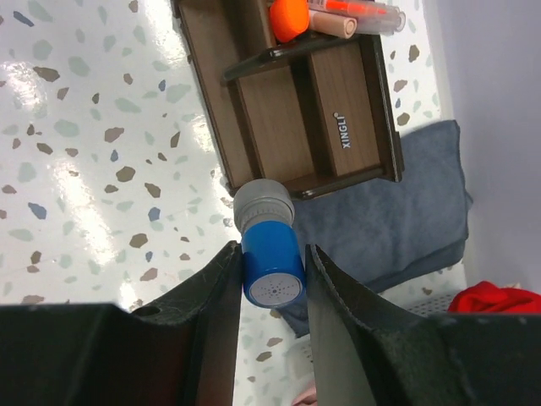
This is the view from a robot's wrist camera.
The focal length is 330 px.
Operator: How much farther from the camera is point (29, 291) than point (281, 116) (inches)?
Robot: 2.1 inches.
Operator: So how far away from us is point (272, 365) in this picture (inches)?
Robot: 17.0 inches.
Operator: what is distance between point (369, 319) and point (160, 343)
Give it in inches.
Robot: 1.7 inches.
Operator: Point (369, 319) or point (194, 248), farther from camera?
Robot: Point (194, 248).
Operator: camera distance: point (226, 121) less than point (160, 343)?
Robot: No.
